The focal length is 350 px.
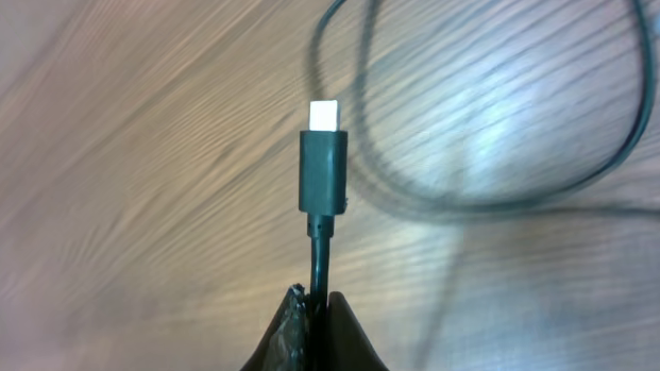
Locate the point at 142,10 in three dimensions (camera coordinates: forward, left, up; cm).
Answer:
(34.8, 19.3, 18.1)

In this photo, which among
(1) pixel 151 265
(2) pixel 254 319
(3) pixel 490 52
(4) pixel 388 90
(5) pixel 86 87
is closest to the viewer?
(3) pixel 490 52

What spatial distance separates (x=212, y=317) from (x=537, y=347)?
266 mm

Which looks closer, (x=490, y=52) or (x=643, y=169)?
(x=643, y=169)

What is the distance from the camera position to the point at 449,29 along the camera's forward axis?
0.223 m

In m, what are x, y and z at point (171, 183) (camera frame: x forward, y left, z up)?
(0.341, 0.159, 0.002)

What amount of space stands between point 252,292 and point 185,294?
86mm

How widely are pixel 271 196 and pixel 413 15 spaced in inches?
6.78

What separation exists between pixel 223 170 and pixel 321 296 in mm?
247

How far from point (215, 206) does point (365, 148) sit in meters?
0.154

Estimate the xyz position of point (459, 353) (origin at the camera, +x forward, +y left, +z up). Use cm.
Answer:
(22.9, -8.6, -11.1)

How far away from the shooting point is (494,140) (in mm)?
214

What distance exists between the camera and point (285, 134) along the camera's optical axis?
0.918 feet

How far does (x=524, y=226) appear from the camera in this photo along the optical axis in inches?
8.23

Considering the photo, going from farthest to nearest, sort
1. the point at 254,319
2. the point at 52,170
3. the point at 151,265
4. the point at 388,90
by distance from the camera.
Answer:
the point at 52,170 → the point at 151,265 → the point at 254,319 → the point at 388,90

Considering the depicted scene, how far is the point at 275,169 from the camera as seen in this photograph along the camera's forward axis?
0.937 ft

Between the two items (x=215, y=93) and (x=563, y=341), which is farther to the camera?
(x=215, y=93)

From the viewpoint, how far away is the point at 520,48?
0.675 ft

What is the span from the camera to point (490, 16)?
21.2 cm

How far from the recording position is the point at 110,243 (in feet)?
1.284

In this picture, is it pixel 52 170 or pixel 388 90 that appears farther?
pixel 52 170

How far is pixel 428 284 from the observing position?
0.774 feet

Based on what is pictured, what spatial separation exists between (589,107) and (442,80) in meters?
0.082
